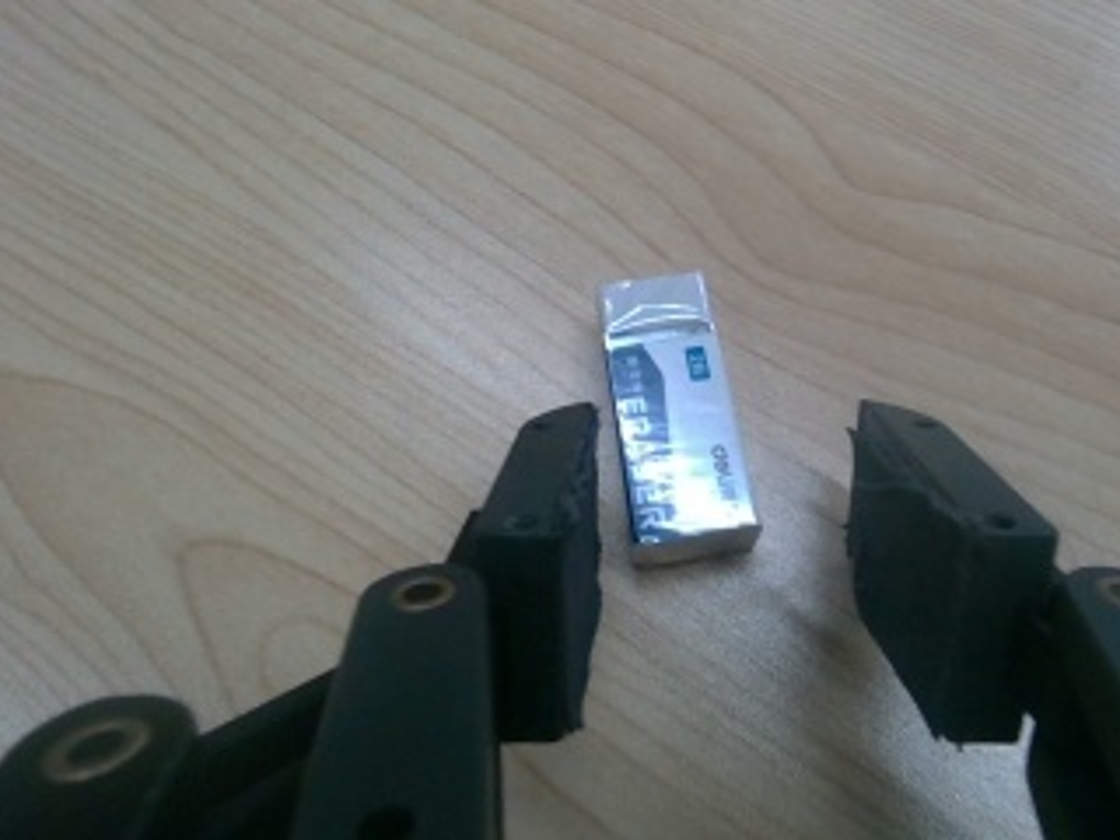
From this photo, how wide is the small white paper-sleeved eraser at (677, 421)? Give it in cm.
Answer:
1.7 centimetres
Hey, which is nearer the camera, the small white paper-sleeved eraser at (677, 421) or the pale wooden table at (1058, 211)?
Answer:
the small white paper-sleeved eraser
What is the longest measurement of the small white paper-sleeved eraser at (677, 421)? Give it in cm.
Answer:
4.4 centimetres
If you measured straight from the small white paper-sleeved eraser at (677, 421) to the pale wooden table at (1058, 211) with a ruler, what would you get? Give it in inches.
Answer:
3.4 inches
